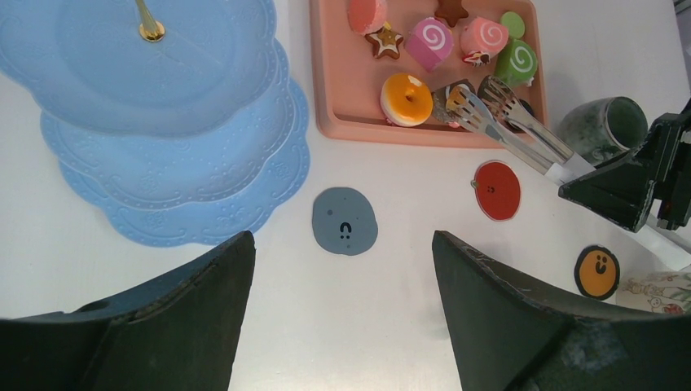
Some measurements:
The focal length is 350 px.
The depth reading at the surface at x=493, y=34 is 485 millimeters.
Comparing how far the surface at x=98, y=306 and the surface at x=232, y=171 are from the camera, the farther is the surface at x=232, y=171.
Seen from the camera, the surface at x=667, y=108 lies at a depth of 642 millimeters.
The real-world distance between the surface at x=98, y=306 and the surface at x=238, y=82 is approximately 179 millimeters.
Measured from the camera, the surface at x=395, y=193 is 468 millimeters away.
